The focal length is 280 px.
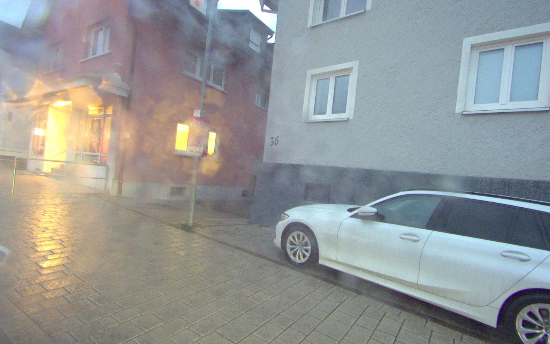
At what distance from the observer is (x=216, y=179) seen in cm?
1348

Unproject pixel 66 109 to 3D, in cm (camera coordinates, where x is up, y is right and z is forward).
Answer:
(293, -905, 1222)

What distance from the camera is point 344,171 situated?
636cm

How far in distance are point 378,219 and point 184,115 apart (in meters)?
9.99

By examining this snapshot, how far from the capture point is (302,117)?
7228mm

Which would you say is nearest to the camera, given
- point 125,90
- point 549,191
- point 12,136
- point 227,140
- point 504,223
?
point 504,223

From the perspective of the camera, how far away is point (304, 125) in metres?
7.14

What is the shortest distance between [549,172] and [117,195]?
11036mm

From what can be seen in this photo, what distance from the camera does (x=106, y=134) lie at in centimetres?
1012

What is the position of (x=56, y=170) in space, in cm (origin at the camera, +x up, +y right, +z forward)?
(37, -962, 1239)

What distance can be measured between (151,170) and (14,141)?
12895 millimetres

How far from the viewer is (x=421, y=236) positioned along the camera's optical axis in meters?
3.30

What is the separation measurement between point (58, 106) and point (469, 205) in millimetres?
15065

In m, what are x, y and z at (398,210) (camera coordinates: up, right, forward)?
(-0.37, 1.56, 3.59)

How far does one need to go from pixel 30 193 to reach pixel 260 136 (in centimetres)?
1026

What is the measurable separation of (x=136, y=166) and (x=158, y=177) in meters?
0.96

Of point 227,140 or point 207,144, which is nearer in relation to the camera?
point 207,144

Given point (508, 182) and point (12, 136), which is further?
point (12, 136)

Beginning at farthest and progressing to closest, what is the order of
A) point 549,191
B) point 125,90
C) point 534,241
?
point 125,90
point 549,191
point 534,241

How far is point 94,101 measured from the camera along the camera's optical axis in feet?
34.5

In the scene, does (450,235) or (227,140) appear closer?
(450,235)

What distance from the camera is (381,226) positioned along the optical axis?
3.62 meters

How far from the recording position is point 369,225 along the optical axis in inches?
147
